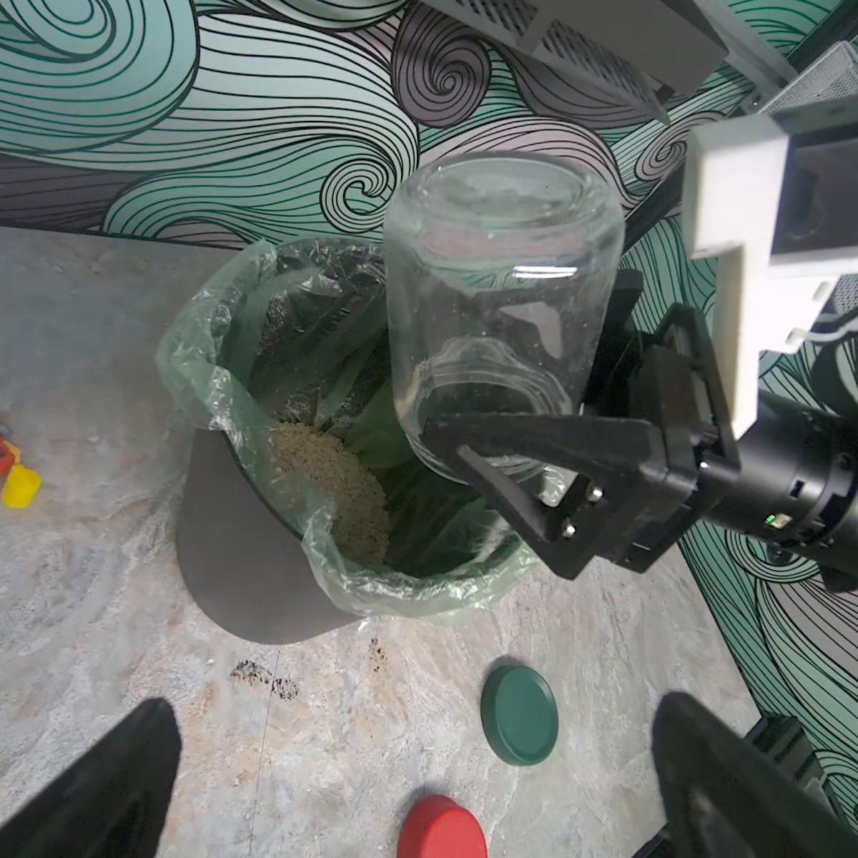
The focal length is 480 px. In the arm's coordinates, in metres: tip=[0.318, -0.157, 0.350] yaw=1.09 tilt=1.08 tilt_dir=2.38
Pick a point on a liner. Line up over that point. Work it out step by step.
Liner: at (198, 348)
Spot straight below the gripper: (200, 736)
Error right in the picture ~ -0.059 m
Error up in the picture ~ 0.126 m
Picture right, in the arm's axes = (cos(yaw), sin(yaw)) = (cos(1.09), sin(1.09)) = (0.462, 0.887)
Picture up, in the arm's axes = (-sin(yaw), cos(yaw)) = (-0.887, 0.462)
Move = error right * picture right + error up * picture up = -0.059 * (0.462, 0.887) + 0.126 * (-0.887, 0.462) = (-0.139, 0.006) m
Goal = tip + move = (0.318, -0.157) + (-0.139, 0.006) = (0.179, -0.151) m
Length of the move = sqrt((-0.139)**2 + 0.006**2) = 0.139 m
Lined up before moving (within 0.02 m)? 0.139 >= 0.02, so no
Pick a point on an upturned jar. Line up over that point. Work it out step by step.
Upturned jar: at (504, 311)
Spot straight below the gripper: (200, 736)
Error right in the picture ~ 0.030 m
Error up in the picture ~ 0.111 m
Picture right, in the arm's axes = (cos(yaw), sin(yaw)) = (cos(1.09), sin(1.09)) = (0.462, 0.887)
Picture up, in the arm's axes = (-sin(yaw), cos(yaw)) = (-0.887, 0.462)
Move = error right * picture right + error up * picture up = 0.030 * (0.462, 0.887) + 0.111 * (-0.887, 0.462) = (-0.085, 0.078) m
Goal = tip + move = (0.318, -0.157) + (-0.085, 0.078) = (0.233, -0.079) m
Length of the move = sqrt((-0.085)**2 + 0.078**2) = 0.115 m
Lined up before moving (within 0.02 m)? 0.115 >= 0.02, so no
